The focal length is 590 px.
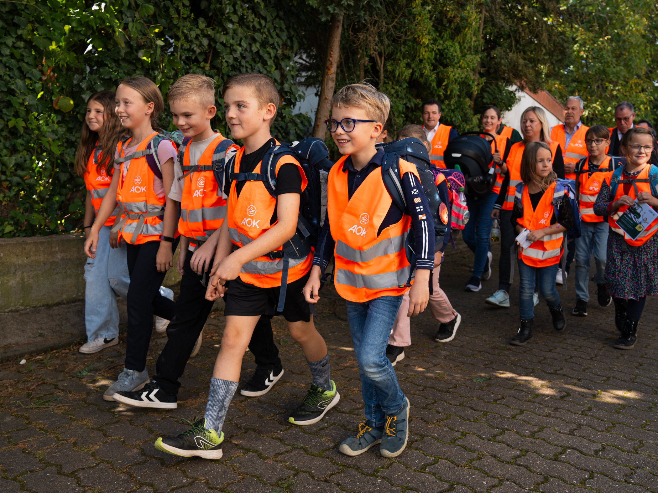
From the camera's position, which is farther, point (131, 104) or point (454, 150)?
point (454, 150)

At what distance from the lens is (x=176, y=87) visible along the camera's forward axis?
3.52 metres

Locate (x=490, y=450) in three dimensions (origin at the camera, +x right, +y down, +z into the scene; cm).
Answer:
(90, 114, 329)

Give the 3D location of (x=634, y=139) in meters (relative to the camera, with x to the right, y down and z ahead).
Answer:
(2.77, -0.97, 5.34)

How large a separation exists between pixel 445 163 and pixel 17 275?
457cm

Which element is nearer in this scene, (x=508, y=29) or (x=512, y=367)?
(x=512, y=367)

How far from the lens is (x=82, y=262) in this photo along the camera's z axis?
5.16 metres

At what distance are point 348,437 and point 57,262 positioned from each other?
3.07 metres

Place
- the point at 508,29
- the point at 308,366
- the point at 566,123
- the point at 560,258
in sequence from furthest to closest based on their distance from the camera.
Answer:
the point at 508,29
the point at 566,123
the point at 560,258
the point at 308,366

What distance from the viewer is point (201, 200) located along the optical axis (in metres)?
3.59

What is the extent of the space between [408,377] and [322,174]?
6.07ft

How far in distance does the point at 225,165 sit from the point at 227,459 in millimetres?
1630

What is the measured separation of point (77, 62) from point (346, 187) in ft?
11.0

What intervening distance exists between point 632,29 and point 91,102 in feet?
66.8

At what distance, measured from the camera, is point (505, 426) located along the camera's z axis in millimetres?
3614

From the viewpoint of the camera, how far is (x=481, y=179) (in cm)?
698

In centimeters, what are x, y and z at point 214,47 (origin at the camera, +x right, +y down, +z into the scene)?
(-119, -207, 610)

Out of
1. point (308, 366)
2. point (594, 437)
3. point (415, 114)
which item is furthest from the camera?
point (415, 114)

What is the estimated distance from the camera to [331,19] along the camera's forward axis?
7203 millimetres

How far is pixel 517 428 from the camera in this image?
3589 mm

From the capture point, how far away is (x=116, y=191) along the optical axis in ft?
14.1

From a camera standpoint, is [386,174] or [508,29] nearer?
[386,174]

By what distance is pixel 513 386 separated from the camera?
4336 mm
